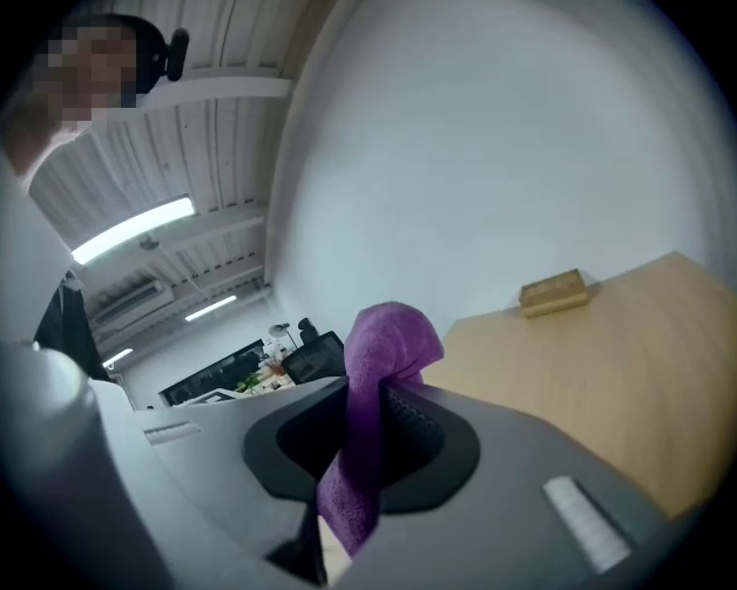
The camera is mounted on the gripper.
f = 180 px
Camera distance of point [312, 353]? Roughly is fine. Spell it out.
one hundred seventeen centimetres
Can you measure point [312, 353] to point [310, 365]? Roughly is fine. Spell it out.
eight centimetres
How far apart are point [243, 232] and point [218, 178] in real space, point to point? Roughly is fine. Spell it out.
one hundred fourteen centimetres
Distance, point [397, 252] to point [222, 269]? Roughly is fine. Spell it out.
three hundred thirty-two centimetres
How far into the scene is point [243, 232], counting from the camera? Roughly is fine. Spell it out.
two hundred twenty-nine centimetres
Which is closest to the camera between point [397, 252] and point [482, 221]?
point [482, 221]
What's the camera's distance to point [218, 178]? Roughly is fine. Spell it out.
one hundred twenty-five centimetres
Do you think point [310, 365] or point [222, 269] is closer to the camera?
point [310, 365]
